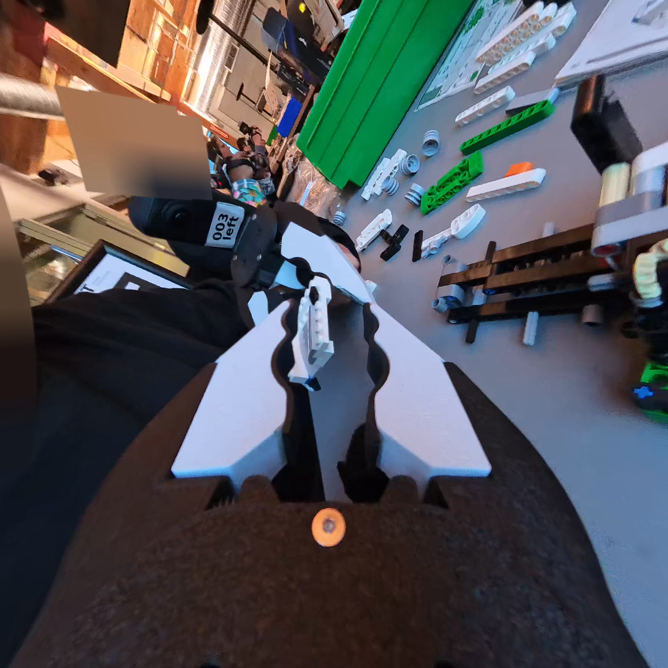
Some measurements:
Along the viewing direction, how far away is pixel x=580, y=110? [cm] That's 9 cm.
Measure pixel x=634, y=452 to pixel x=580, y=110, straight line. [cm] Just about 12 cm.
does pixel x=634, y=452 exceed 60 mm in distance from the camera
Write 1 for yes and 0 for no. 1
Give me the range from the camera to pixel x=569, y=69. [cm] It's 17 cm away.
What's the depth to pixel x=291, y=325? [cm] Roughly 12 cm.
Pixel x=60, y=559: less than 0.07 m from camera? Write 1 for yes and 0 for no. 0
